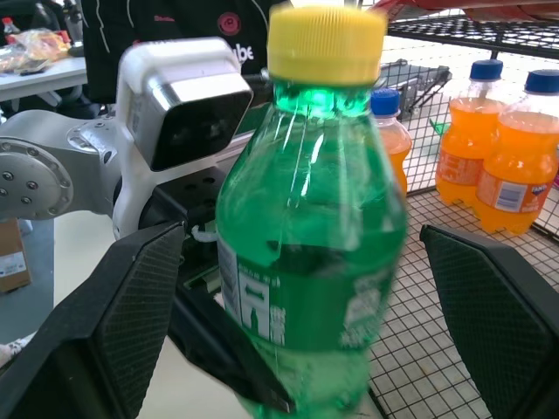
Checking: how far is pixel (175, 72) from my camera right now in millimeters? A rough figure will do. Pixel (175, 72) sits about 116 millimetres away.
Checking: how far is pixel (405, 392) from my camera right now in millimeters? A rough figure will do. Pixel (405, 392) sits about 240 millimetres away.
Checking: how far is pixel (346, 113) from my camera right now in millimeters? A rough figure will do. Pixel (346, 113) sits about 92 millimetres away.
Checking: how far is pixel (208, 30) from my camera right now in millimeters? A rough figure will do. Pixel (208, 30) sits about 721 millimetres away.
